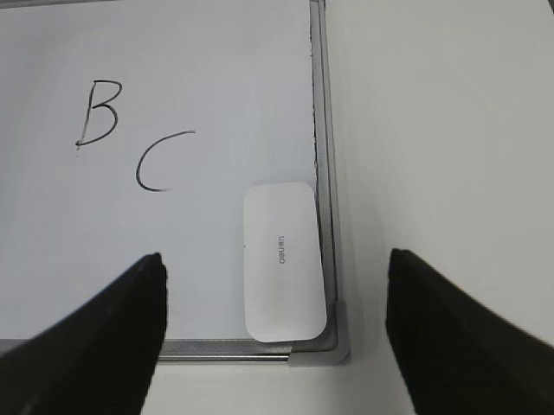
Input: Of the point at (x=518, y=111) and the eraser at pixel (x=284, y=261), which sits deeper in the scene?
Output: point at (x=518, y=111)
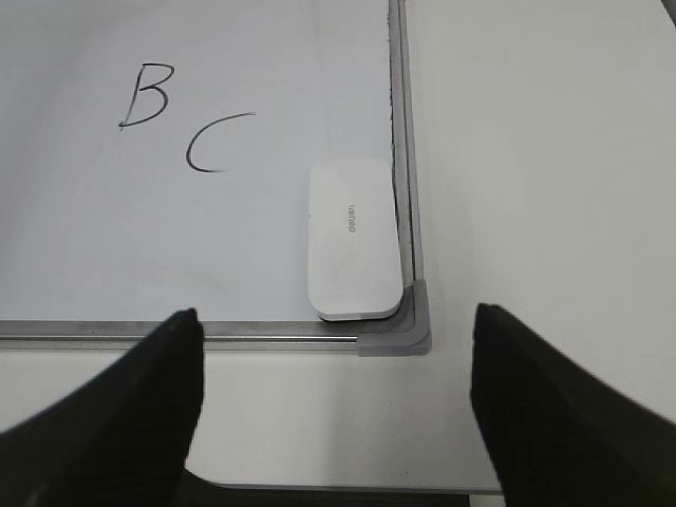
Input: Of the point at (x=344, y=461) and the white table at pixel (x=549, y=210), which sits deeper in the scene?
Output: white table at pixel (x=549, y=210)
